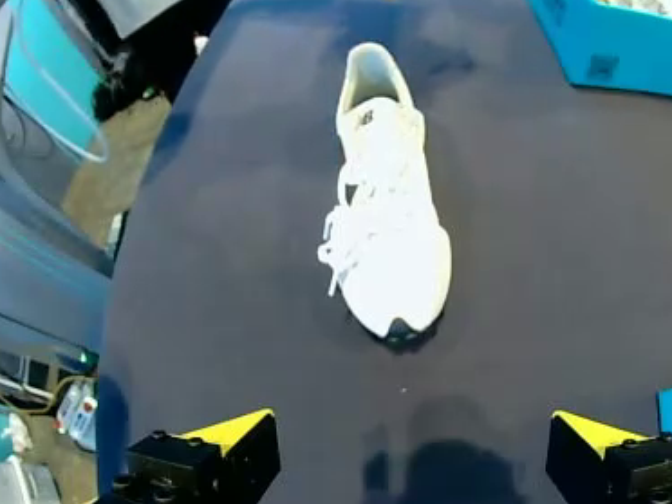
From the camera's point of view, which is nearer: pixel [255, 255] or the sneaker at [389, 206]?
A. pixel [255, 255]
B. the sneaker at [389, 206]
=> B
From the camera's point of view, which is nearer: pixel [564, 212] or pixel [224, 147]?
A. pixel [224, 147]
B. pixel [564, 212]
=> B
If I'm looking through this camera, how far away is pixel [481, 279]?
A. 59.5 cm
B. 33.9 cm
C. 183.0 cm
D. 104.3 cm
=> B
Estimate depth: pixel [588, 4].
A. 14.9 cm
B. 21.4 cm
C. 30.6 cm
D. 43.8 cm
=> C
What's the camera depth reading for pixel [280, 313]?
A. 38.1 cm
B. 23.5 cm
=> A
